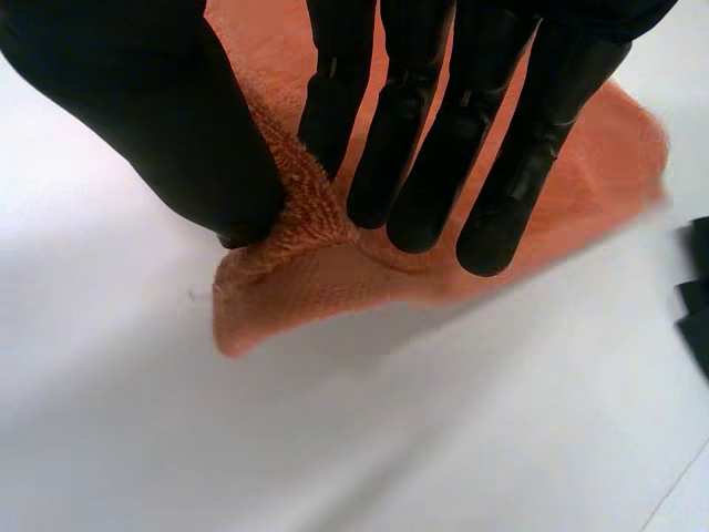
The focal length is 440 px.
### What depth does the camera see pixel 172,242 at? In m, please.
0.205 meters

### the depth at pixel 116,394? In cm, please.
17.9 centimeters

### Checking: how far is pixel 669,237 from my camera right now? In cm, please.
33.2 centimeters

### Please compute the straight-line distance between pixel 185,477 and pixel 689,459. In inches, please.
11.6 inches

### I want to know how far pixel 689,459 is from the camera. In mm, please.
269 millimeters

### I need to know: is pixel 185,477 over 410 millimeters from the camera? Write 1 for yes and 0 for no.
0

